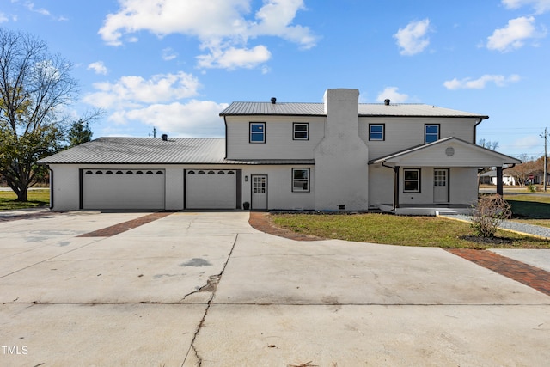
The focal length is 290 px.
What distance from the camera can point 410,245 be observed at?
848 centimetres

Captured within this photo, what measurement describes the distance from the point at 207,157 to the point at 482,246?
15.5 metres

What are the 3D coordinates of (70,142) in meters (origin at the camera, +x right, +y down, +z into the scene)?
(-20.17, -4.06, 28.55)

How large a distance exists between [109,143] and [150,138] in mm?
3030

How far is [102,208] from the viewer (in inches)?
744

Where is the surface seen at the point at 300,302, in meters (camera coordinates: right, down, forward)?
(0.39, 1.85, 4.50)

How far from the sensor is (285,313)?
4.14 m

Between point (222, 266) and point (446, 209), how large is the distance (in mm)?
14307

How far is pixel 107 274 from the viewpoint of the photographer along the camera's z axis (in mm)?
5820

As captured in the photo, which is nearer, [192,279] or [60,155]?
[192,279]

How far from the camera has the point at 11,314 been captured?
411cm

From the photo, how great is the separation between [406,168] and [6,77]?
34913mm

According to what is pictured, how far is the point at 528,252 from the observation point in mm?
7664

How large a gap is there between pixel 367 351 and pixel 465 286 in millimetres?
3142

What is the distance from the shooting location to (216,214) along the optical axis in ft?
52.7

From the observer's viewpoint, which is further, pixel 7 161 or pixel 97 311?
pixel 7 161

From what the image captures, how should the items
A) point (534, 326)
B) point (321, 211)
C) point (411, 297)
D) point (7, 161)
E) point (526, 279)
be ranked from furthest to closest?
point (7, 161)
point (321, 211)
point (526, 279)
point (411, 297)
point (534, 326)

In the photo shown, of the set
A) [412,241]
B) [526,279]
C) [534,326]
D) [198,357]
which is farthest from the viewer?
[412,241]

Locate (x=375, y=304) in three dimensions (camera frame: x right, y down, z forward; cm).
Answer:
(153, 186, 445)

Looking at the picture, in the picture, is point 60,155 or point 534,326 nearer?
point 534,326

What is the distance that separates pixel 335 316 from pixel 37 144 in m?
29.1

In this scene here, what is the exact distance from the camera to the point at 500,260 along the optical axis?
6887 mm

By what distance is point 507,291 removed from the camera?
4.95 metres
